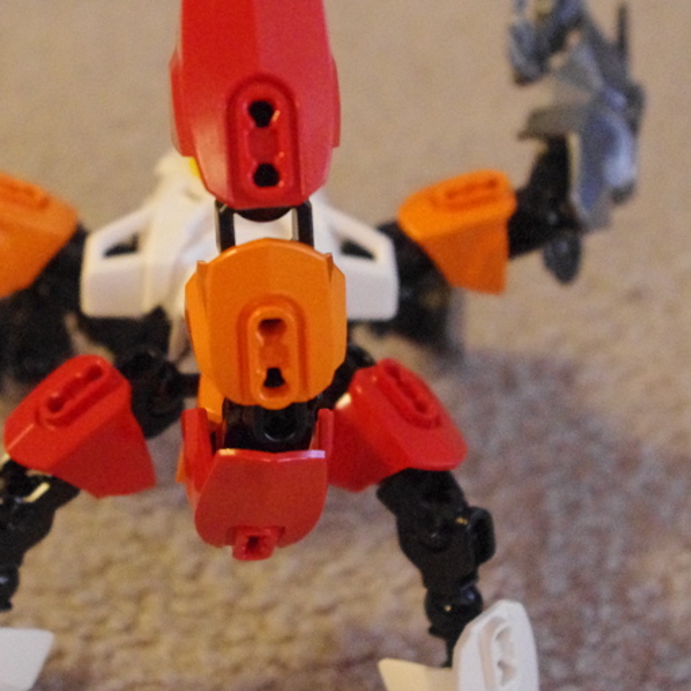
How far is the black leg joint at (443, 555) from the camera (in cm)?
26.8
